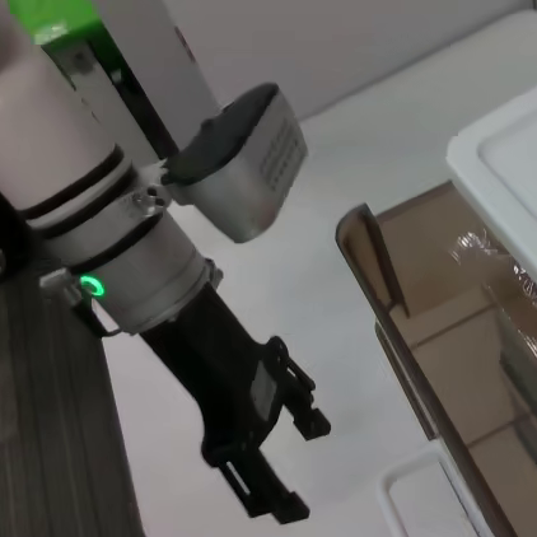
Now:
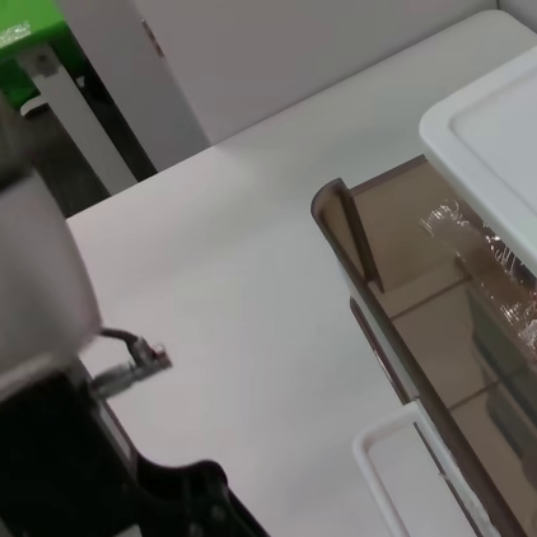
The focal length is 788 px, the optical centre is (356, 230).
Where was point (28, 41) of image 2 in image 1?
[65, 39]
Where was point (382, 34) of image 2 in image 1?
[415, 38]
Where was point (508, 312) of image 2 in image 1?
[535, 346]
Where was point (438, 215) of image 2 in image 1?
[465, 242]
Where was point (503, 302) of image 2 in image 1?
[530, 336]
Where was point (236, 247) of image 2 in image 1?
[265, 254]
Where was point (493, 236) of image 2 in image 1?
[520, 268]
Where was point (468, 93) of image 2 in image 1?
[498, 118]
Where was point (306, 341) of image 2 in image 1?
[333, 352]
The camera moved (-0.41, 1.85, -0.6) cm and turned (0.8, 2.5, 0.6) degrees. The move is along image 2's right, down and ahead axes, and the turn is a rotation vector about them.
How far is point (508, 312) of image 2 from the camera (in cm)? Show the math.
Same point in image 1: (535, 346)
Lens distortion: small
With the camera's turn undone = (535, 346) rotated by (-0.8, -2.5, -0.6) degrees = (501, 354)
Parallax in y = 354 - 312 = 42 px
Pixels from centre = 354 - 230 = 124 px
Depth = (focal length × move down - pixels from centre × move ahead) / parallax = (788 × 1.85 - 124 × (-0.6)) / 42 = (1457.8 - (-74.4)) / 42 = 1532.2 / 42 = 36.5 cm
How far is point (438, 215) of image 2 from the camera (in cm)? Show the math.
Same point in image 1: (465, 242)
Lens distortion: small
With the camera's turn undone = (465, 242) rotated by (-0.8, -2.5, -0.6) degrees = (430, 252)
Parallax in y = 252 - 215 = 37 px
Pixels from centre = 252 - 230 = 22 px
Depth = (focal length × move down - pixels from centre × move ahead) / parallax = (788 × 1.85 - 22 × (-0.6)) / 37 = (1457.8 - (-13.2)) / 37 = 1471 / 37 = 39.8 cm
